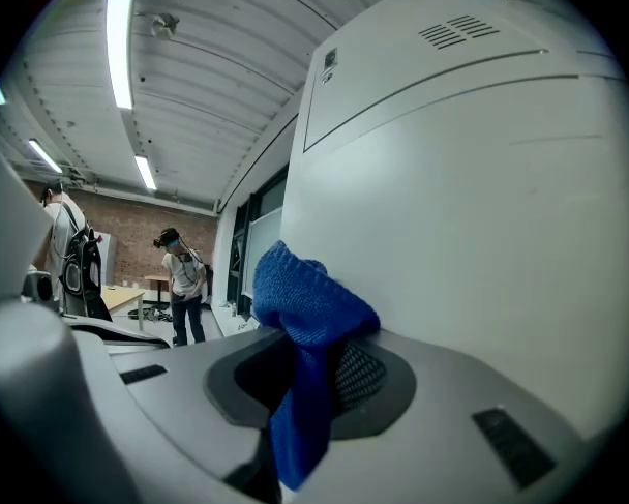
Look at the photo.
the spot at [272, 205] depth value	88.4 in
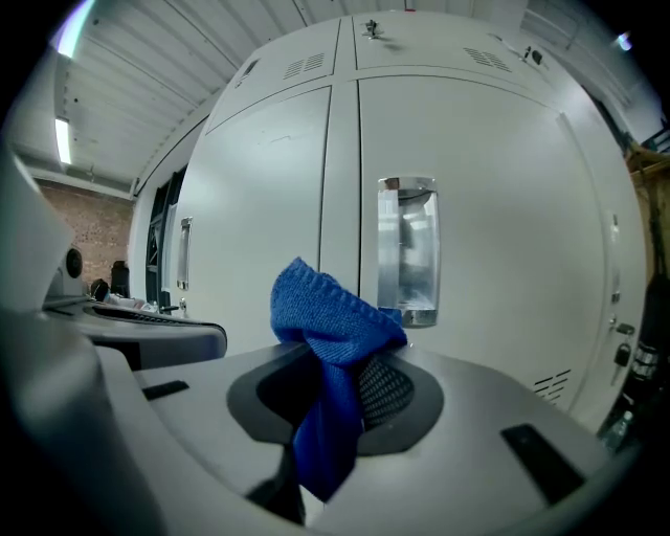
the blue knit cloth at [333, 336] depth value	3.0 in
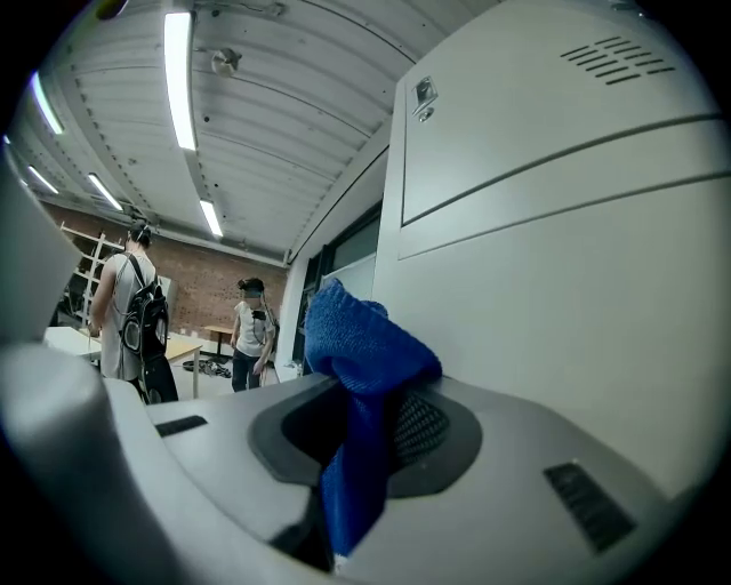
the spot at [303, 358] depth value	107.4 in
